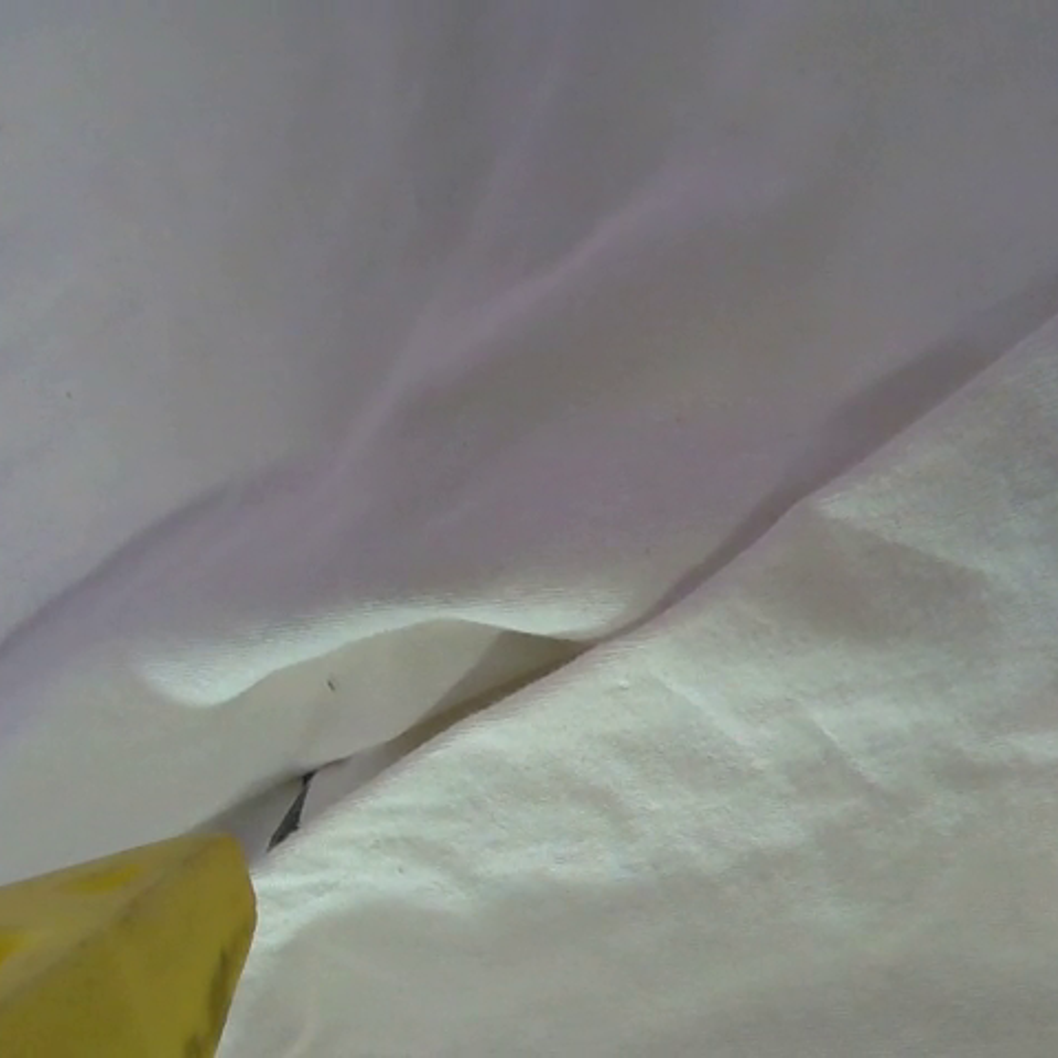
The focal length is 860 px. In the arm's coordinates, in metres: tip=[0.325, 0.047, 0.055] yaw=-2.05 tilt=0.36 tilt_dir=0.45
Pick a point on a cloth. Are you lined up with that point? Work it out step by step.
Cloth: pixel (404, 353)
Spot straight below the gripper: (737, 707)
Offset right in the picture ~ -0.052 m
Offset up in the picture ~ 0.054 m
Picture right, in the arm's axes = (cos(yaw), sin(yaw)) = (cos(-2.05), sin(-2.05)) = (-0.461, -0.887)
Picture up, in the arm's axes = (-sin(yaw), cos(yaw)) = (0.887, -0.461)
Move = offset right * picture right + offset up * picture up = -0.052 * (-0.461, -0.887) + 0.054 * (0.887, -0.461) = (0.072, 0.021) m
Target = tip + move = (0.325, 0.047) + (0.072, 0.021) = (0.397, 0.068) m
Length of the move = sqrt(0.072**2 + 0.021**2) = 0.075 m
Lined up (within 0.02 m)? 0.075 >= 0.02, so no
